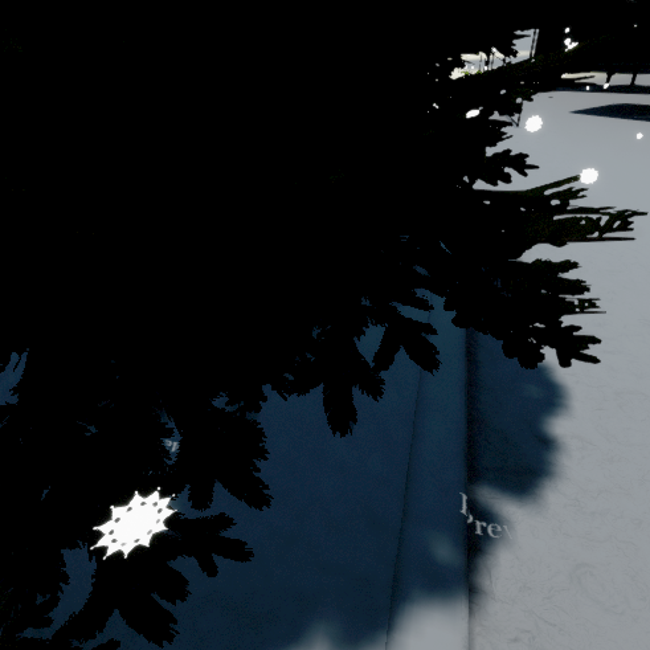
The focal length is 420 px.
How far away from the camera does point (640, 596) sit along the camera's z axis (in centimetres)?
235

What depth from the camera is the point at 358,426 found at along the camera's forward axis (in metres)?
3.23

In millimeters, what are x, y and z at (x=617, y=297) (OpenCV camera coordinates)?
(3239, -299, 4888)

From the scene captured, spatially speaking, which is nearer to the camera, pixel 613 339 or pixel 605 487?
pixel 605 487

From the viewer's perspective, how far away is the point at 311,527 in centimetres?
257

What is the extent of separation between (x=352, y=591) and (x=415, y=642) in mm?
374

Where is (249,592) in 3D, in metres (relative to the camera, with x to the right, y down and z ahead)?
(-0.42, 1.45, 2.27)

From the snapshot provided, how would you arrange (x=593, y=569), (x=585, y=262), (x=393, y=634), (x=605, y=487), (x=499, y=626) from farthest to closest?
1. (x=585, y=262)
2. (x=605, y=487)
3. (x=593, y=569)
4. (x=499, y=626)
5. (x=393, y=634)

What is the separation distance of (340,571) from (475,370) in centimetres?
225

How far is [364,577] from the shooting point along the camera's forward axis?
91.4 inches

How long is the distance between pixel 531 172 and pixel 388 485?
8.50 meters

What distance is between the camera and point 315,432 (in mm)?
3208

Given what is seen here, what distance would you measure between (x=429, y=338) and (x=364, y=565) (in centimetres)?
221

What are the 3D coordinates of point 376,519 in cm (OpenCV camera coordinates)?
(31, 120, 261)

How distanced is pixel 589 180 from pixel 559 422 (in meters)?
2.54

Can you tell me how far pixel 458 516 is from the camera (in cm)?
256

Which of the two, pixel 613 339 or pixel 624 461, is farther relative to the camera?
pixel 613 339

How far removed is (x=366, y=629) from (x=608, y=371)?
3.07m

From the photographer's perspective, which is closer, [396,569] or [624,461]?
[396,569]

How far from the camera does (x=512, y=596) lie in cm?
237

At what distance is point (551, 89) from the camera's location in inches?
59.3

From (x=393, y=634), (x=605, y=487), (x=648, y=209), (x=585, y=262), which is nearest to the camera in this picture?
(x=393, y=634)

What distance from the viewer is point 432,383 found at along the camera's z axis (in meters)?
3.53
